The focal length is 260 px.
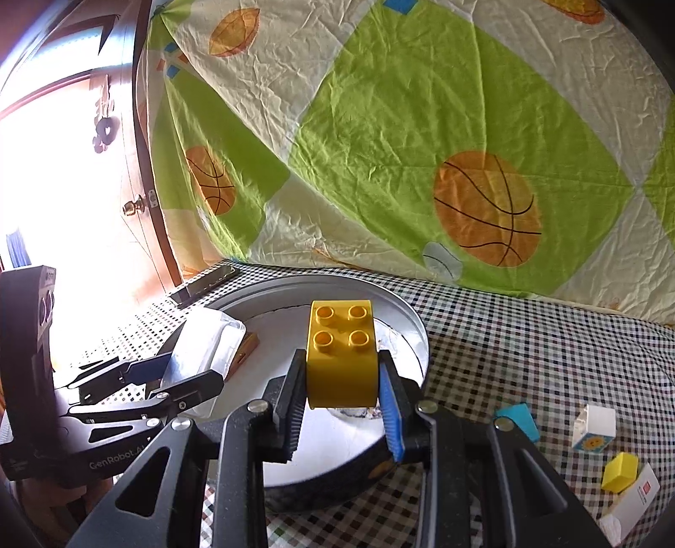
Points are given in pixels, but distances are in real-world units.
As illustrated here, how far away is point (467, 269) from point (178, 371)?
382 mm

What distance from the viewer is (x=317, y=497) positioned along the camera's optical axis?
0.411 ft

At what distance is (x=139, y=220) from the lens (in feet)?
2.080

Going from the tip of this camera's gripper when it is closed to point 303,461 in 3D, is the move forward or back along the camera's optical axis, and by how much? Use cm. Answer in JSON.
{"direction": "forward", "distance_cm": 4.8}

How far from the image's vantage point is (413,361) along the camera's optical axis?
24.3cm

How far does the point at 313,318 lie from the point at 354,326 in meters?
0.021

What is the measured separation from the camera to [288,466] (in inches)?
6.85

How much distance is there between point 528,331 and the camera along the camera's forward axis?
26.7cm

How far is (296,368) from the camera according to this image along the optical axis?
0.103 metres

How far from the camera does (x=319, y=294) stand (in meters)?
0.343

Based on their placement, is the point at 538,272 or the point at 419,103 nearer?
the point at 419,103

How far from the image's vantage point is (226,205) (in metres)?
0.481

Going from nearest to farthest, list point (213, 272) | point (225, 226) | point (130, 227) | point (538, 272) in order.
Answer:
point (538, 272)
point (225, 226)
point (213, 272)
point (130, 227)

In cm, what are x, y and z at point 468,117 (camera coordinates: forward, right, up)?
(23.1, 15.3, 20.6)

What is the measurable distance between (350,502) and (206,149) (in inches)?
23.86

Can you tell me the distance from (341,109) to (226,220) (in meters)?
0.325

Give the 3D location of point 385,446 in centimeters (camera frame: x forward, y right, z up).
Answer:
(13.5, 2.7, -9.5)

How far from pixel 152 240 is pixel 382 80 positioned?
0.764m

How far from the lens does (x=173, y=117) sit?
0.407 meters

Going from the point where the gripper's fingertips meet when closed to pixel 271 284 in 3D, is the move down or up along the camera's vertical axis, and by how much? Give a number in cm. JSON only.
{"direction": "up", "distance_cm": 4.4}

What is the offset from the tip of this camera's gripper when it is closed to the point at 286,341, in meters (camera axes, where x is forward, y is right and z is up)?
(0.182, -0.068, -0.027)

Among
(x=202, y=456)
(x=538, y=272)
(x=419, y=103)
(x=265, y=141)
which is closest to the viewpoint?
(x=202, y=456)

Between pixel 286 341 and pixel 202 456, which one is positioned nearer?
pixel 202 456

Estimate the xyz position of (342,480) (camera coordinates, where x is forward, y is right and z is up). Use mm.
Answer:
(124, 1, -114)

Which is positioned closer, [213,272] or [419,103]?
[419,103]

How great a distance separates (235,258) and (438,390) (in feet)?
1.621

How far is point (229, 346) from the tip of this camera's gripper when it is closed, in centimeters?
8.7
